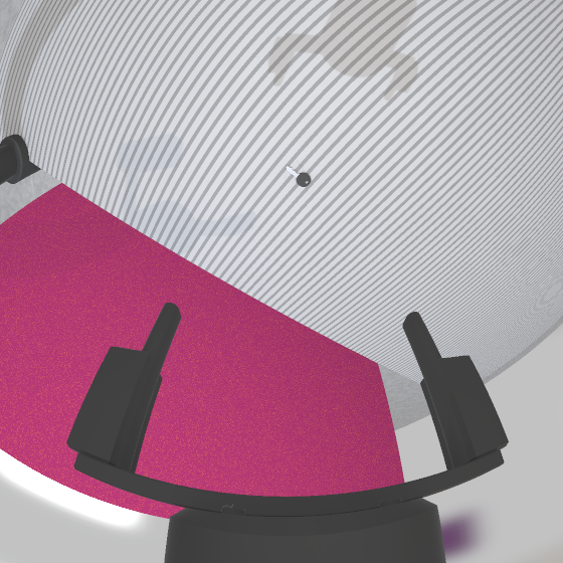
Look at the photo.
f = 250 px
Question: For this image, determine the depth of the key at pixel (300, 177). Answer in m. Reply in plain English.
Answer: Measured from the camera, the key at pixel (300, 177) is 0.294 m away.

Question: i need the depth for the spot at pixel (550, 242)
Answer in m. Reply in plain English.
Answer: From the lens, the spot at pixel (550, 242) is about 0.335 m away.

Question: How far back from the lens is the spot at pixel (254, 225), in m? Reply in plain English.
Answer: The depth of the spot at pixel (254, 225) is 0.341 m.

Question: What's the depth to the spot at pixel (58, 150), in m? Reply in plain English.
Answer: By my estimate, the spot at pixel (58, 150) is 0.239 m from the camera.

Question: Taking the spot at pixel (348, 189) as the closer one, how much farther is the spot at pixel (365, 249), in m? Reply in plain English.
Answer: The depth of the spot at pixel (365, 249) minus the depth of the spot at pixel (348, 189) comes out to 0.059 m.

